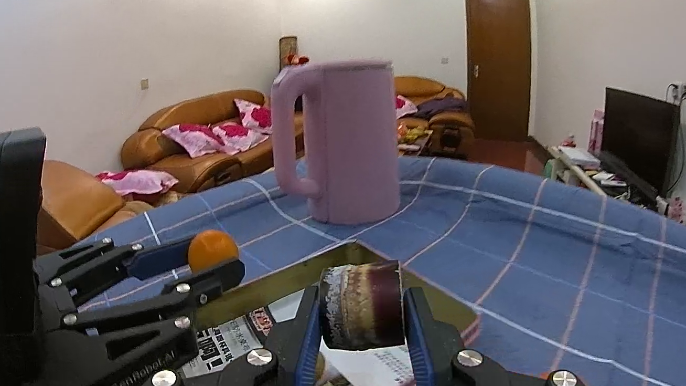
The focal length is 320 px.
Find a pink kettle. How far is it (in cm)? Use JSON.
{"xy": [352, 186], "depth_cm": 42.0}
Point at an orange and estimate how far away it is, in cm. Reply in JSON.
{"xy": [210, 248], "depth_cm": 18.0}
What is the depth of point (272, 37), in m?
3.933
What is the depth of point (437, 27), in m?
3.645
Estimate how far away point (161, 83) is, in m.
2.374
